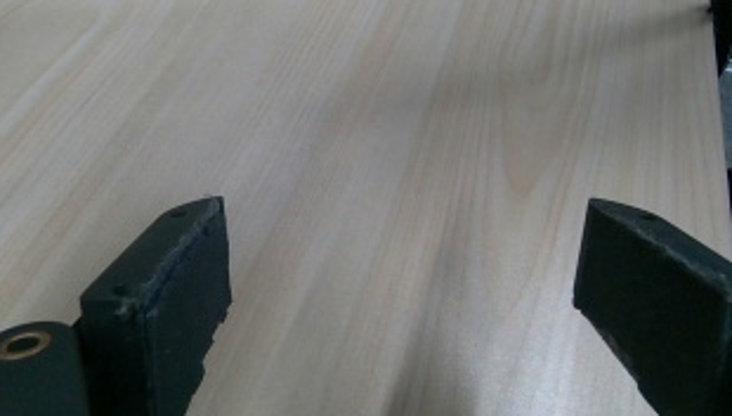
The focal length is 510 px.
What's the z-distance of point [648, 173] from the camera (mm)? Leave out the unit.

175

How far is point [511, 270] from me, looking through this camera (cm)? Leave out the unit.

15.1

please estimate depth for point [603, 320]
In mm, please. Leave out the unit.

95

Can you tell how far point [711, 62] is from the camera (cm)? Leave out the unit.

20.9

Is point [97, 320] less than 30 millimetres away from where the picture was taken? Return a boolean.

false

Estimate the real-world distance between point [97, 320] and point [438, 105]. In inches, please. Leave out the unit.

5.5

